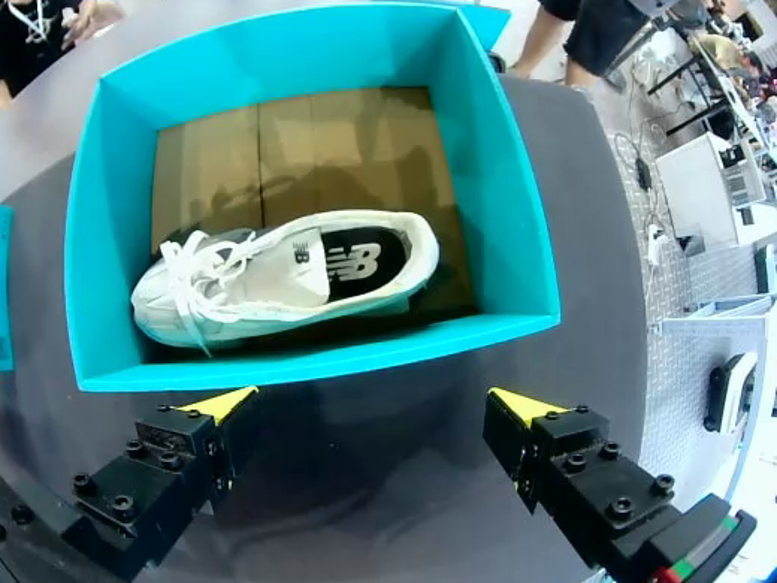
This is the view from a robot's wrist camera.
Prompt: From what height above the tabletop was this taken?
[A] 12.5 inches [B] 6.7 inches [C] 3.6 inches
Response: [A] 12.5 inches

